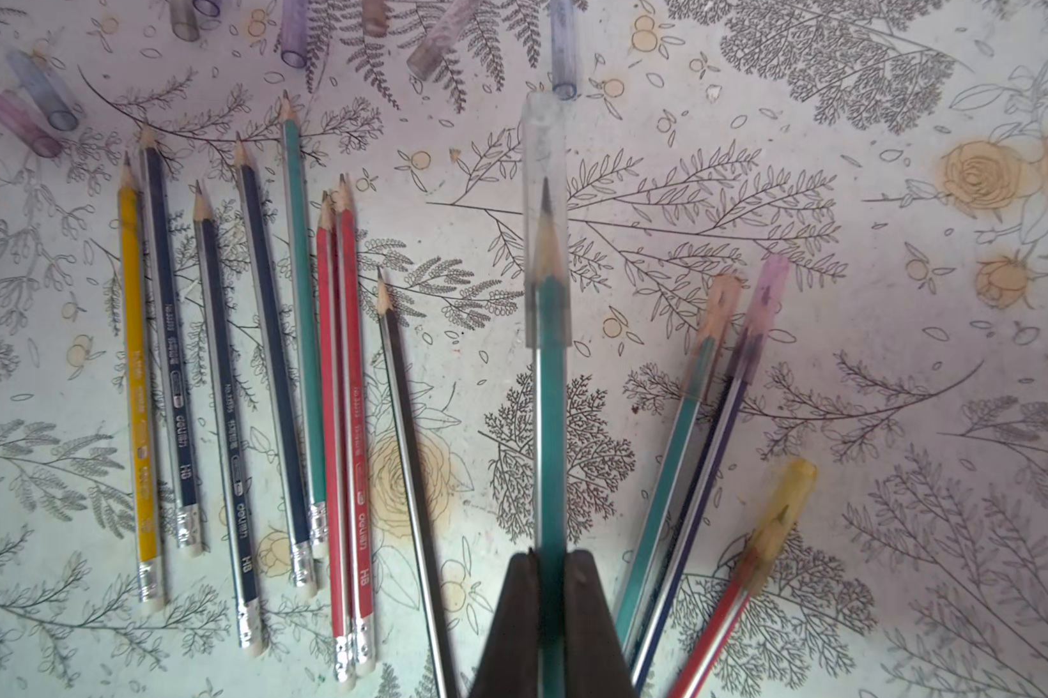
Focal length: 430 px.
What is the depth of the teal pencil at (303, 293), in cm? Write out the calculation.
Real span ≈ 18.2 cm
Endpoints: (290, 101), (322, 557)
Apparent span = √((322 - 290)² + (557 - 101)²) = 457 px
Depth = focal length × real span / apparent span = 430 × 18.2 / 457 = 17.1 cm
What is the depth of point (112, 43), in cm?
21.0
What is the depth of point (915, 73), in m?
0.18
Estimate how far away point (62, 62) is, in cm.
21.1
